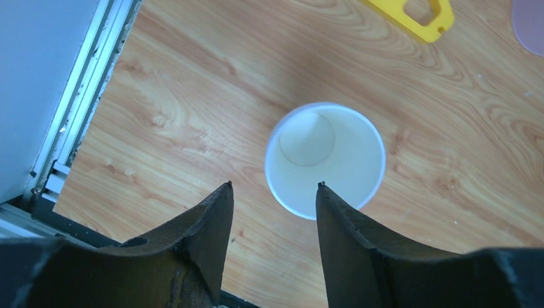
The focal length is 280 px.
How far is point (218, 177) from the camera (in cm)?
33.5
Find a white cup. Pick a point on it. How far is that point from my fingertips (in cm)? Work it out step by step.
Where the fingertips would meet: at (274, 189), depth ~ 14.9 cm
White cup: at (325, 147), depth ~ 31.5 cm
Ahead = object depth - fingertip depth = 31.5 - 14.9 = 16.6 cm
Right of the fingertips ~ 5.6 cm
Down from the fingertips ~ -2.8 cm
Distance = sqrt(ahead**2 + right**2 + down**2) = sqrt(16.6**2 + 5.6**2 + (-2.8)**2) = 17.7 cm
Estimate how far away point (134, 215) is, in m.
0.343
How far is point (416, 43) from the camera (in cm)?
30.5
